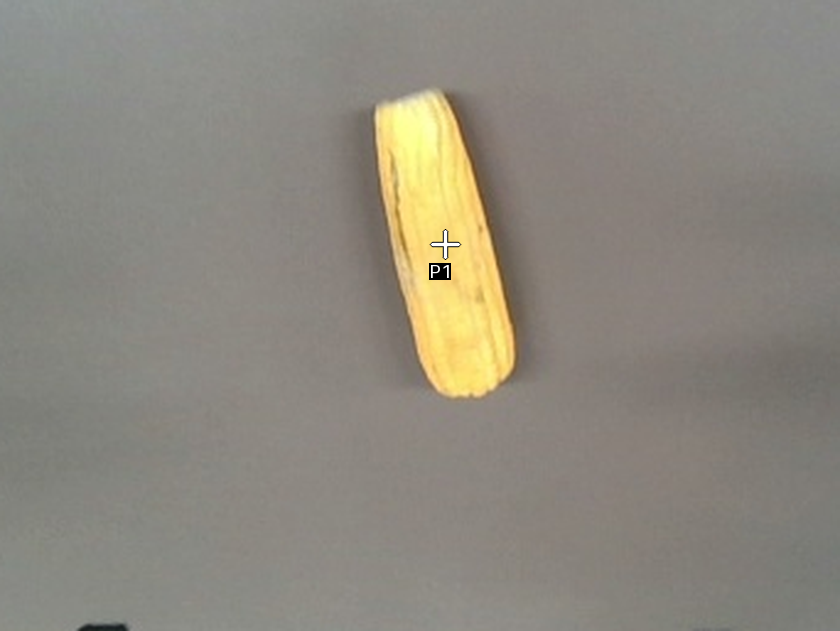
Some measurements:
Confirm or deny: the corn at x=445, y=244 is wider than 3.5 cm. yes
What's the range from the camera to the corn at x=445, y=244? approximately 46.1 cm
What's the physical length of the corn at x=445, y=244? approximately 15.2 cm
